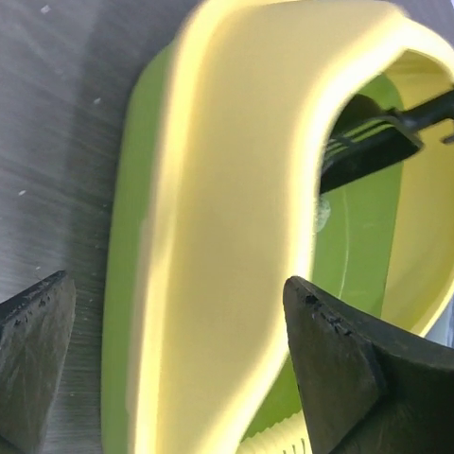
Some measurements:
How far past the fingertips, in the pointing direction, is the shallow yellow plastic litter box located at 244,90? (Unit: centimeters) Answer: Moving straight along its axis, the tool tip reaches the level of the shallow yellow plastic litter box located at 244,90 after 7 cm.
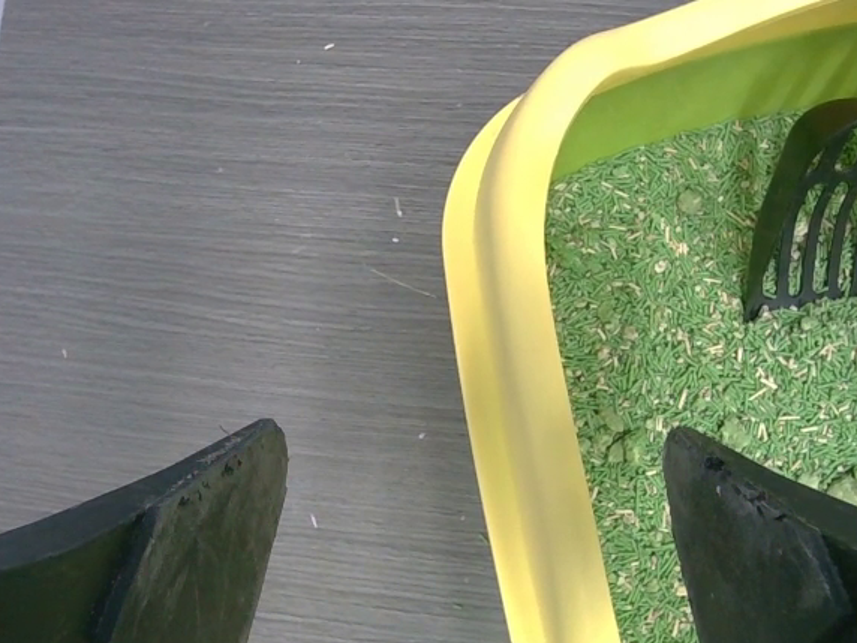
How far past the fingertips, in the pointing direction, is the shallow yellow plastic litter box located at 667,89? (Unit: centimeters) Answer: Moving straight along its axis, the tool tip reaches the level of the shallow yellow plastic litter box located at 667,89 after 18 cm.
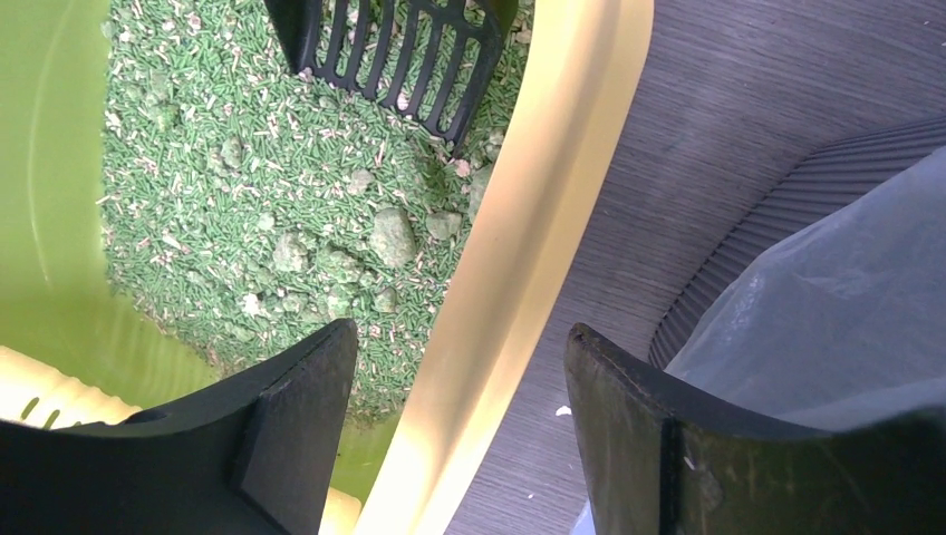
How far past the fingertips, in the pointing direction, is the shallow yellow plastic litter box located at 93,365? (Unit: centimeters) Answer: Moving straight along its axis, the tool tip reaches the level of the shallow yellow plastic litter box located at 93,365 after 7 cm.
